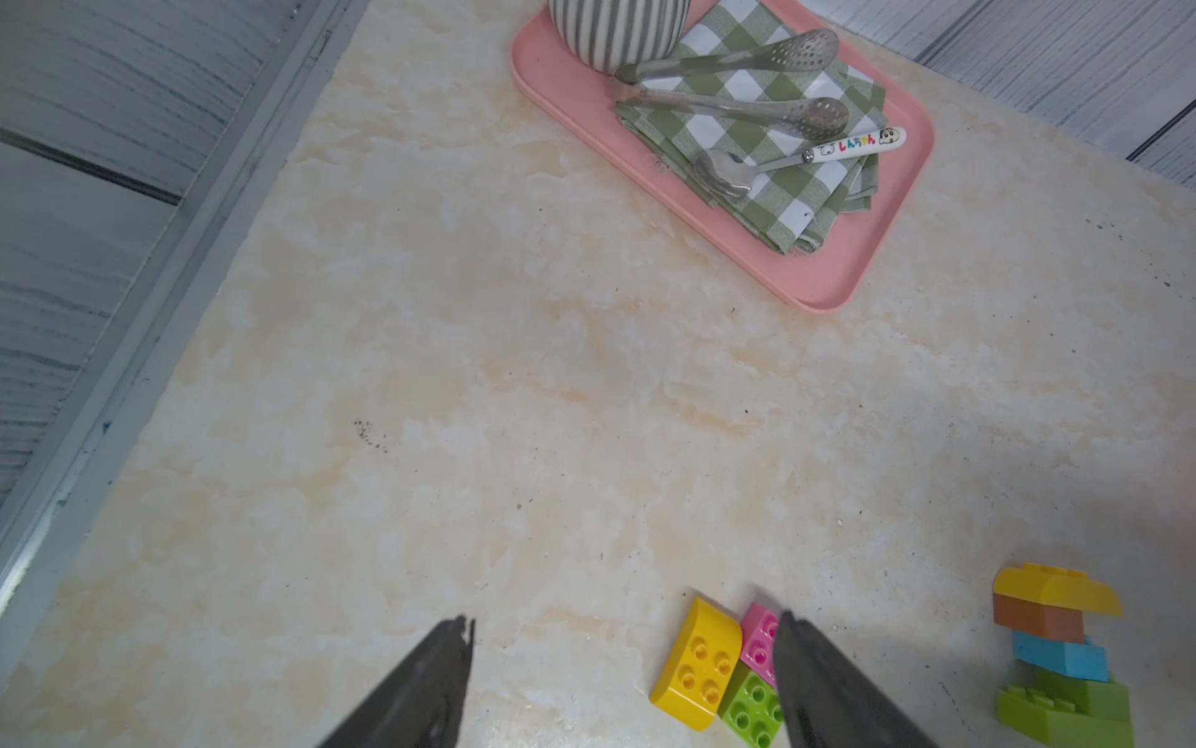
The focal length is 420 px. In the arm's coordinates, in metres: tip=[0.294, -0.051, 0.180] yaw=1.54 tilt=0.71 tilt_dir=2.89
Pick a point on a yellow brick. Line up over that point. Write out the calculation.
Yellow brick: pixel (691, 687)
Going straight down, the gripper lands at: (563, 546)
Gap right in the picture ~ 0.073 m
Gap up in the picture ~ -0.072 m
Picture right, in the arm's axes = (cos(yaw), sin(yaw)) = (cos(1.54), sin(1.54)) = (0.031, 1.000)
Picture up, in the arm's axes = (-sin(yaw), cos(yaw)) = (-1.000, 0.031)
Move = gap right * picture right + gap up * picture up = 0.073 * (0.031, 1.000) + (-0.072) * (-1.000, 0.031) = (0.074, 0.071) m
Target = tip + move = (0.294, -0.051) + (0.074, 0.071) = (0.368, 0.020) m
Length of the move = sqrt(0.074**2 + 0.071**2) = 0.103 m
Lined up to begin with (within 0.02 m)? 0.103 >= 0.02, so no
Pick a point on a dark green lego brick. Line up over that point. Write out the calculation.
Dark green lego brick: pixel (749, 710)
Going straight down, the gripper lands at: (563, 546)
Gap right in the picture ~ 0.107 m
Gap up in the picture ~ -0.085 m
Picture right, in the arm's axes = (cos(yaw), sin(yaw)) = (cos(1.54), sin(1.54)) = (0.031, 1.000)
Picture up, in the arm's axes = (-sin(yaw), cos(yaw)) = (-1.000, 0.031)
Move = gap right * picture right + gap up * picture up = 0.107 * (0.031, 1.000) + (-0.085) * (-1.000, 0.031) = (0.088, 0.104) m
Target = tip + move = (0.294, -0.051) + (0.088, 0.104) = (0.382, 0.053) m
Length of the move = sqrt(0.088**2 + 0.104**2) = 0.136 m
Lined up to begin with (within 0.02 m)? 0.136 >= 0.02, so no
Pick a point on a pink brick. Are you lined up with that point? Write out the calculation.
Pink brick: pixel (757, 624)
Going straight down, the gripper lands at: (563, 546)
Gap right in the picture ~ 0.117 m
Gap up in the picture ~ -0.043 m
Picture right, in the arm's axes = (cos(yaw), sin(yaw)) = (cos(1.54), sin(1.54)) = (0.031, 1.000)
Picture up, in the arm's axes = (-sin(yaw), cos(yaw)) = (-1.000, 0.031)
Move = gap right * picture right + gap up * picture up = 0.117 * (0.031, 1.000) + (-0.043) * (-1.000, 0.031) = (0.047, 0.116) m
Target = tip + move = (0.294, -0.051) + (0.047, 0.116) = (0.341, 0.065) m
Length of the move = sqrt(0.047**2 + 0.116**2) = 0.125 m
Lined up (within 0.02 m)? 0.125 >= 0.02, so no
